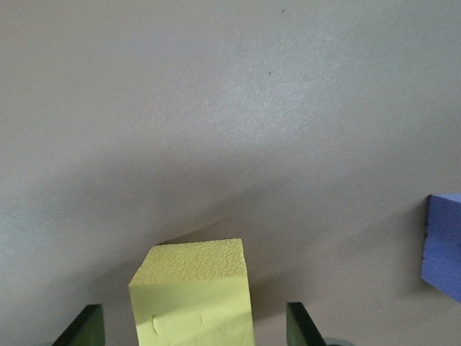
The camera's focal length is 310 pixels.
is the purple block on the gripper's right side yes
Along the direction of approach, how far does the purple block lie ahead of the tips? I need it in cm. 2.2 cm
